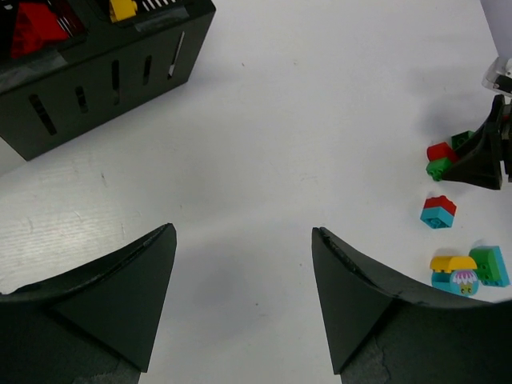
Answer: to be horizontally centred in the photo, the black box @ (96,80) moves right.
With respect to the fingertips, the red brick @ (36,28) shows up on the left side of the frame.
